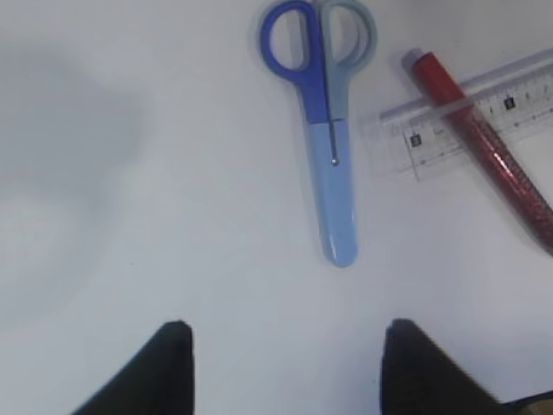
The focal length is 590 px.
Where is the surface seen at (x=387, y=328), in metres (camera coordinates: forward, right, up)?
(0.293, 0.054, -0.059)

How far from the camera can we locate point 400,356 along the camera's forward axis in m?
0.103

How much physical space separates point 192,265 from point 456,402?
0.193 m

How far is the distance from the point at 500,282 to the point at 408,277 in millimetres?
51

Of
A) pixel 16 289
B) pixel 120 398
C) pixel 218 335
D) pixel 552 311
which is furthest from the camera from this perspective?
pixel 552 311

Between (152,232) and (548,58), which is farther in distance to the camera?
(548,58)

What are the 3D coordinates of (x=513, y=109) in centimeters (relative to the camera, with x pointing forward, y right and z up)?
(28.3, 11.2, 4.6)

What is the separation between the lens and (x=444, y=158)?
289 mm

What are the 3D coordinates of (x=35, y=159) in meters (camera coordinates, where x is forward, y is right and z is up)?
(0.250, -0.100, 0.020)

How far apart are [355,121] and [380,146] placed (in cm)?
1.7

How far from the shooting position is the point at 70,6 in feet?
0.811

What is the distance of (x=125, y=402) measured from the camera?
0.087m

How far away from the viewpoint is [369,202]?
0.284 metres

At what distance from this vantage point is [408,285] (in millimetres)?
293

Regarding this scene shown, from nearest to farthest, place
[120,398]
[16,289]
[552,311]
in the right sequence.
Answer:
[120,398] → [16,289] → [552,311]

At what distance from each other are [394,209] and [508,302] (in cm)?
8.1

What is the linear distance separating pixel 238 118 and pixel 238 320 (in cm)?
9.3

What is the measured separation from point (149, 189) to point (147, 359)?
168mm

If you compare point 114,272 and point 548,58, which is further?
point 548,58

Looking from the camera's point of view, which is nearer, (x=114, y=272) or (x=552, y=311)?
(x=114, y=272)

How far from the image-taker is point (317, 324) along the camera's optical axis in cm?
28.5

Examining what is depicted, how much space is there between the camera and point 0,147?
24.7 cm

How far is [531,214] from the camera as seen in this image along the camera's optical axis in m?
0.292
